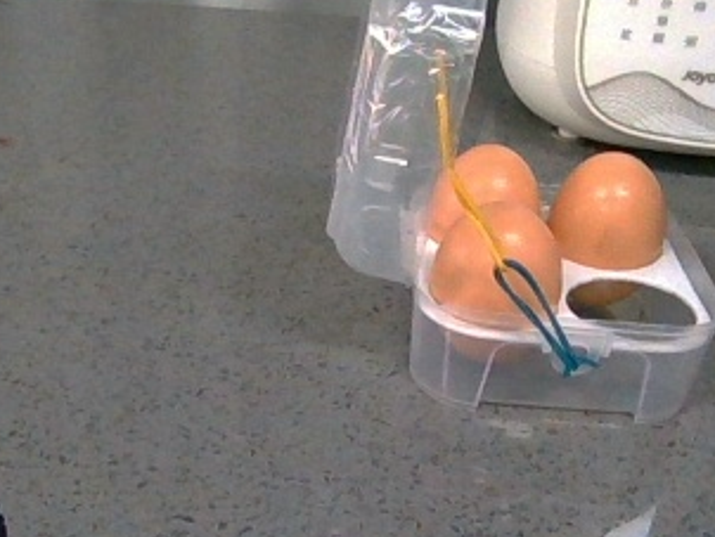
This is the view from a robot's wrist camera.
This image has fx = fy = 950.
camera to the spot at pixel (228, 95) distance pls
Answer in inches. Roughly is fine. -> approx. 22in
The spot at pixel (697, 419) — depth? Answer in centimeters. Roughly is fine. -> approx. 32cm
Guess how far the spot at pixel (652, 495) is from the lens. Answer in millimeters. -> approx. 285mm
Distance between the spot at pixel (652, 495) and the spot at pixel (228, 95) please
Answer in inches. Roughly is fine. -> approx. 15in
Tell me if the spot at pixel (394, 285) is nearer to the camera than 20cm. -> no
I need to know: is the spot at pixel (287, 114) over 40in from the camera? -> no
